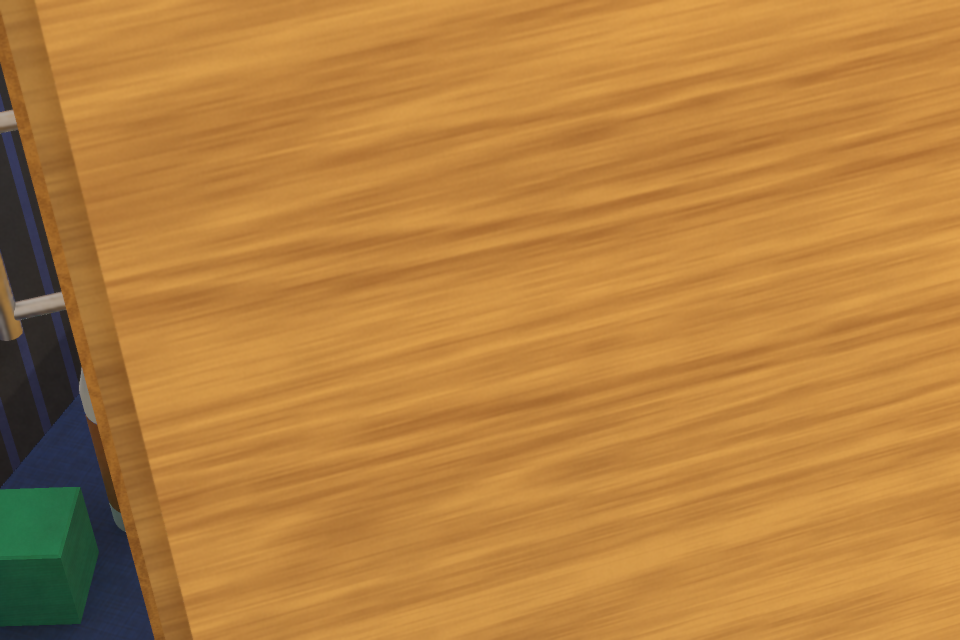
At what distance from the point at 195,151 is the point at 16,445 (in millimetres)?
927

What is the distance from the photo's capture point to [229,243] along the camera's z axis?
348 mm

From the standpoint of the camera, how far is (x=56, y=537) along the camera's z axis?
0.941 metres

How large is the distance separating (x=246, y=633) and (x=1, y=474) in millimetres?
839

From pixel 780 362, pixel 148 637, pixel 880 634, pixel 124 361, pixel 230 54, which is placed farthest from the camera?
pixel 148 637

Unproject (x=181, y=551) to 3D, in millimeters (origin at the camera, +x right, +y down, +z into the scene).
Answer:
(-63, 49, 391)

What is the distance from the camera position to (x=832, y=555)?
0.457 meters

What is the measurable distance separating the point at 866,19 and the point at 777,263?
0.058m

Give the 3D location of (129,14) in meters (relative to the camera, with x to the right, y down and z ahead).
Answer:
(-0.060, -0.052, 0.315)

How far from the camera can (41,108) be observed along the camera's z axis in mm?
324

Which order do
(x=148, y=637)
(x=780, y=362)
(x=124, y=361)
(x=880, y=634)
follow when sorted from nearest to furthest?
(x=124, y=361)
(x=780, y=362)
(x=880, y=634)
(x=148, y=637)

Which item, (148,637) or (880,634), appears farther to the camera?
(148,637)

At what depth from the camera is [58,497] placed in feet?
3.165

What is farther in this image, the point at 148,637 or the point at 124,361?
the point at 148,637

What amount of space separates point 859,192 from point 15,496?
0.674 m

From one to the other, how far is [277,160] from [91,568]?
0.688m

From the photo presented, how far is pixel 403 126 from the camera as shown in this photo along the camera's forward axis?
1.131ft

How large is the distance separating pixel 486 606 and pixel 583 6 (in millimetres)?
154

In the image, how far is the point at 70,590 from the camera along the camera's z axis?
3.105 ft

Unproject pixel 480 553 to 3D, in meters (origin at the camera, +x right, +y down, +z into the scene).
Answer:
(0.000, 0.053, 0.419)

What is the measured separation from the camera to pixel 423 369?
381 millimetres

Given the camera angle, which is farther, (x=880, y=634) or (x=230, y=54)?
(x=880, y=634)

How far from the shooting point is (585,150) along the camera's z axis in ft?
1.184
